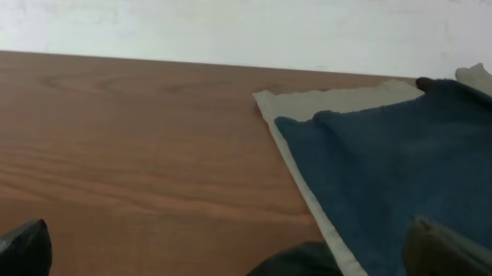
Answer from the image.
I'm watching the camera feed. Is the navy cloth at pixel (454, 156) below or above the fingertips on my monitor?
above
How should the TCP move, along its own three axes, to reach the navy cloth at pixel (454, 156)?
right 22.8 centimetres / down 11.3 centimetres / forward 23.6 centimetres
